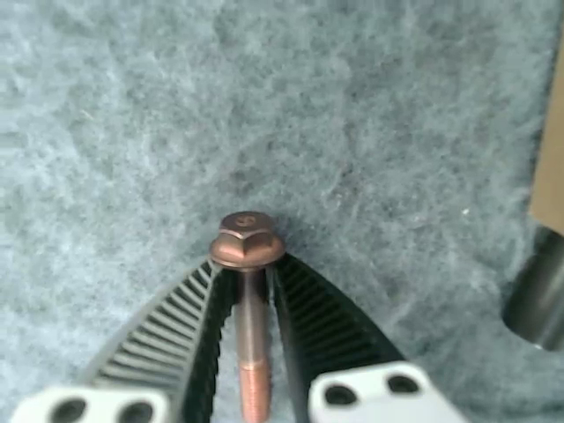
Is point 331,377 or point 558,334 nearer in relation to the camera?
point 331,377

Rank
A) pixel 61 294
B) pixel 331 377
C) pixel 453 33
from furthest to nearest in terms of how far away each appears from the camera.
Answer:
pixel 61 294 → pixel 453 33 → pixel 331 377

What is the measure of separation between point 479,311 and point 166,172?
10.6 centimetres

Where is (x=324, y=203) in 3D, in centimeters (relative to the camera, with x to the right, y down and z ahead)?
(1.3, -0.3, 11.6)

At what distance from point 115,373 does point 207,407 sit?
0.071 feet

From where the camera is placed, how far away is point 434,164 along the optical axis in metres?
0.113

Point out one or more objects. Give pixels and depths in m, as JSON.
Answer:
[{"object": "copper flanged bolt", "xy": [248, 243], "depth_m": 0.102}, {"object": "grey tabletop", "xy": [132, 107], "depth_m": 0.107}]

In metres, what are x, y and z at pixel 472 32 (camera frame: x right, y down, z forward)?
(0.049, -0.046, 0.103)

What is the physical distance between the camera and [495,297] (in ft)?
0.413

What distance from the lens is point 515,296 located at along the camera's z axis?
123 millimetres

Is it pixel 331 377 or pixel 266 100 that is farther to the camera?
pixel 266 100

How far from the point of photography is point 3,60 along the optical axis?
0.103m

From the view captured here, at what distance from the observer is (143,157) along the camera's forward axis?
4.37 inches

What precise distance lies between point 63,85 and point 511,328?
0.147m

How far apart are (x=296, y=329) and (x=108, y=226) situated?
0.209 ft

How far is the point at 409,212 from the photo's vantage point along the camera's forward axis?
117 mm

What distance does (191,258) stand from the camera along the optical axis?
0.120 m

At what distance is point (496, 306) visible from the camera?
0.417 feet
